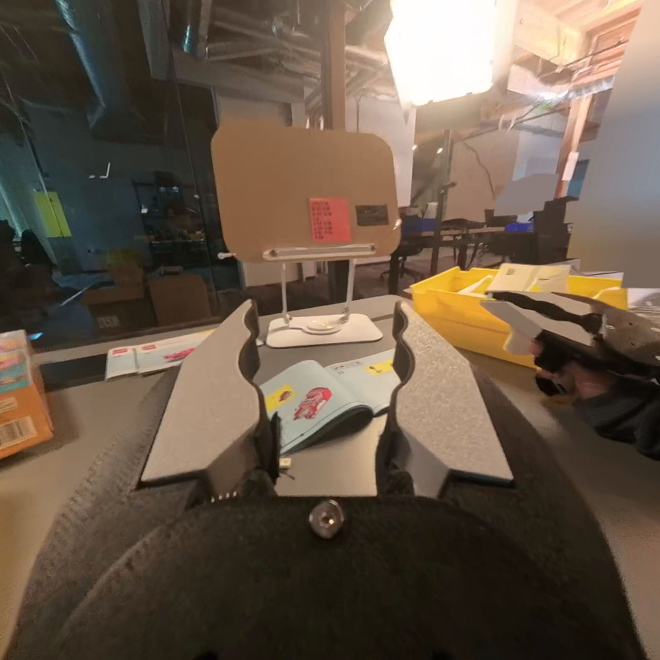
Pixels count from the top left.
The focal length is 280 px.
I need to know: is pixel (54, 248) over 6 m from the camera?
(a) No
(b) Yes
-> (a)
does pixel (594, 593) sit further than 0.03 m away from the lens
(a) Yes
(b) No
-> (a)
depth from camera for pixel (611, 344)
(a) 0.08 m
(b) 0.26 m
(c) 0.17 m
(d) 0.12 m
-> (b)
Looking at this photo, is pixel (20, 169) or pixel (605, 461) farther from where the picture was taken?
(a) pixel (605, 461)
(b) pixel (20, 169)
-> (b)
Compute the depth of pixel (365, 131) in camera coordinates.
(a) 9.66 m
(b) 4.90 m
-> (b)
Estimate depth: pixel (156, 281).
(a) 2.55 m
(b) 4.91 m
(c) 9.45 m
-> (a)
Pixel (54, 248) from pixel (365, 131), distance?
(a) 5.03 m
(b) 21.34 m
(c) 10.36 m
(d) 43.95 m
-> (a)
